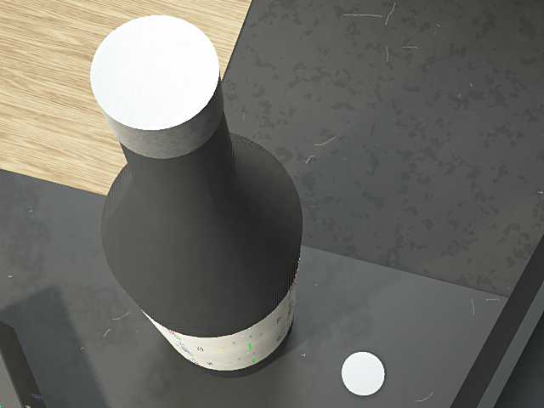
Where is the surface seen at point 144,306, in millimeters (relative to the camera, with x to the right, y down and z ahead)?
(-46, 37, 276)

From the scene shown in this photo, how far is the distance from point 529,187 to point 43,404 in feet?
1.07

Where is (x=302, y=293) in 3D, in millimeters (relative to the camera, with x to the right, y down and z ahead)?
(18, 55, 465)

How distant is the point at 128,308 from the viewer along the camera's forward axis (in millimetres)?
463

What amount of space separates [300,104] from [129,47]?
336 millimetres

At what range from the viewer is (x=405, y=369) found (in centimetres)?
45.0

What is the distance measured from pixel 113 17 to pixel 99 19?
0.03 metres

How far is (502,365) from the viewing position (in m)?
0.38

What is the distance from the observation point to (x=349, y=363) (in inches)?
17.69

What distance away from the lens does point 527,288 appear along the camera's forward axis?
0.42m

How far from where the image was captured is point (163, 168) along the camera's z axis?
0.20 meters

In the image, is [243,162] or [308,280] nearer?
[243,162]

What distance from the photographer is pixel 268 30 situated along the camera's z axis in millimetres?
528

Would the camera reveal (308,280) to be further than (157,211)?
Yes

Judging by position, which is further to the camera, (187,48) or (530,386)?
(530,386)

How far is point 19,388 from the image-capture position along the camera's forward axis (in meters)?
0.41

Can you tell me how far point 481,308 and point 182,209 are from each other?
0.951 feet

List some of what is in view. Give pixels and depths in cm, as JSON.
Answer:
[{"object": "coin", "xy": [363, 373], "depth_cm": 44.7}]
